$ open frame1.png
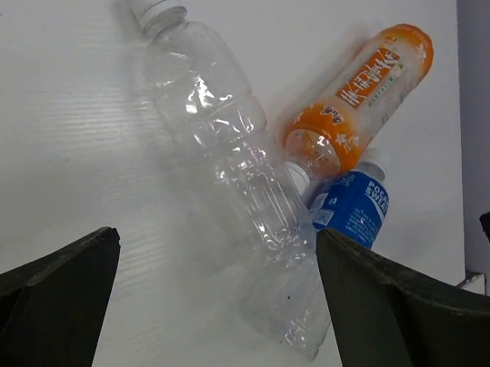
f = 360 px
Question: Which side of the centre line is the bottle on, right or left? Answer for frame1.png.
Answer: Right.

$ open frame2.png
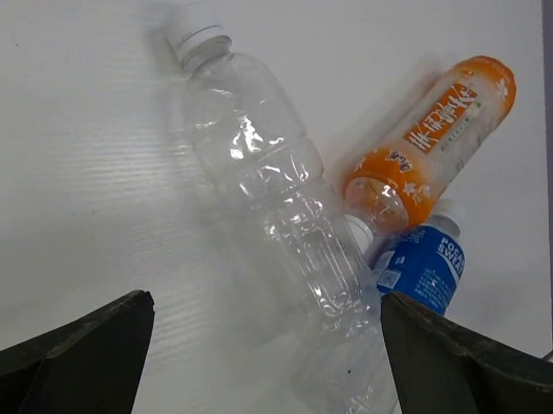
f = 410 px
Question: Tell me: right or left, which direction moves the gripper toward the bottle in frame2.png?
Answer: Right.

